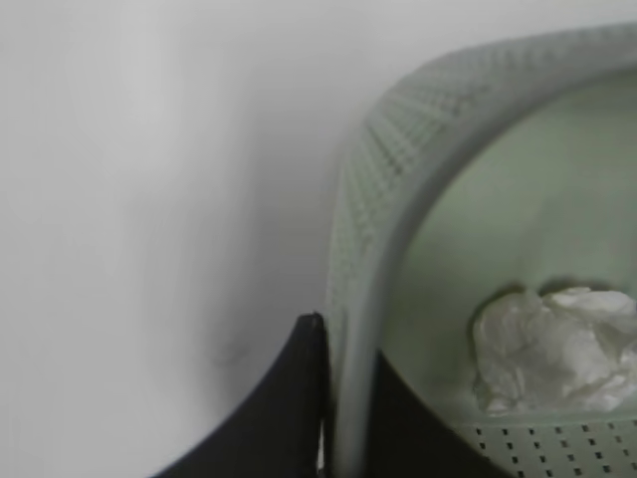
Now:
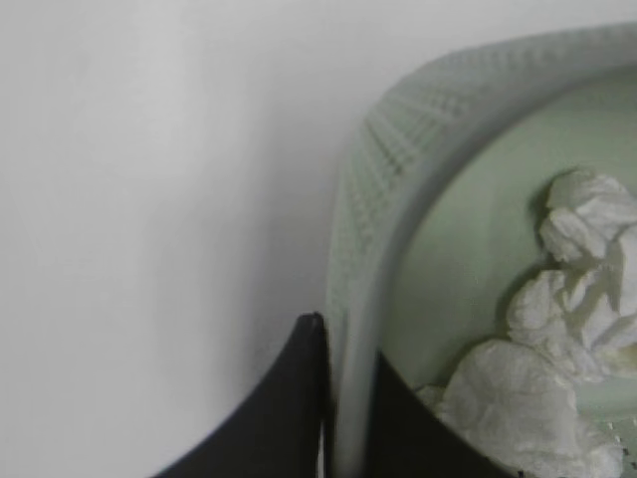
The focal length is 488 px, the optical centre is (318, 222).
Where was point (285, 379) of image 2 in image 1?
on the gripper
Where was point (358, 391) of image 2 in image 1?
on the gripper
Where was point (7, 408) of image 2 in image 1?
out of view
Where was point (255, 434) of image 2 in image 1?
on the gripper
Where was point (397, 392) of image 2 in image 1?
on the gripper
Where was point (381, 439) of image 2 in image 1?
on the gripper
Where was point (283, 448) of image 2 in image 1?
on the gripper
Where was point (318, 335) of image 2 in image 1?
on the gripper
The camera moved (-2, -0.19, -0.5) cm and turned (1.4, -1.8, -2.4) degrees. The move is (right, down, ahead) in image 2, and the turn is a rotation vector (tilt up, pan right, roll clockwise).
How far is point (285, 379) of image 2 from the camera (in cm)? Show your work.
Same point in image 1: it moves with the camera, so can't triangulate
Depth by eye ≈ 8.7 cm
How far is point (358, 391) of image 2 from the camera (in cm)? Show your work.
Same point in image 1: it moves with the camera, so can't triangulate
Depth by eye ≈ 8.3 cm
